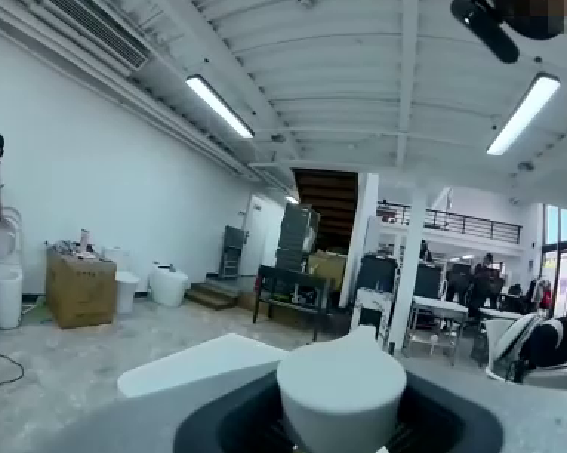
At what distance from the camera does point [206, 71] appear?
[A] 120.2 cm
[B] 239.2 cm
B

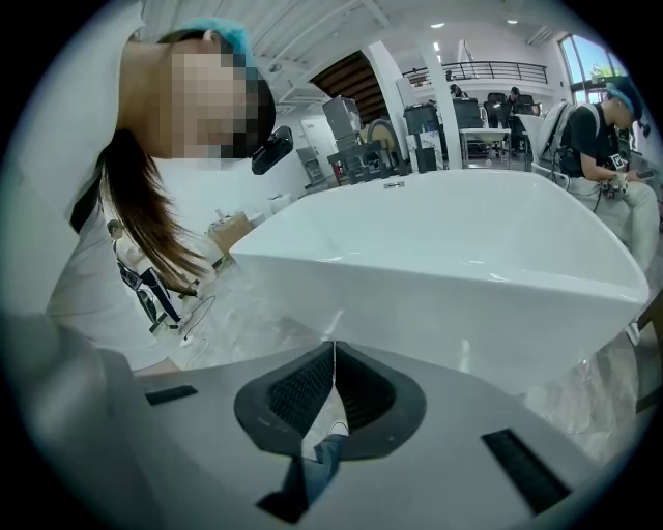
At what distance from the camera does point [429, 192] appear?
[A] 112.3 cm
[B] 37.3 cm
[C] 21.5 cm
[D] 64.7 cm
D

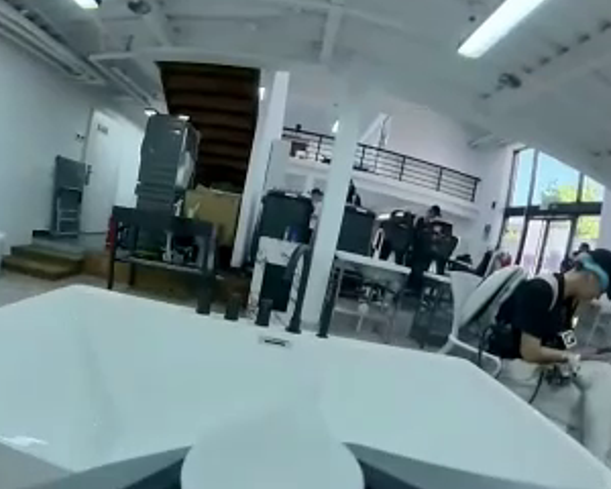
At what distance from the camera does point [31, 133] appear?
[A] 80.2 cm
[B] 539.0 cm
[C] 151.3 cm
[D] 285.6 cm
D

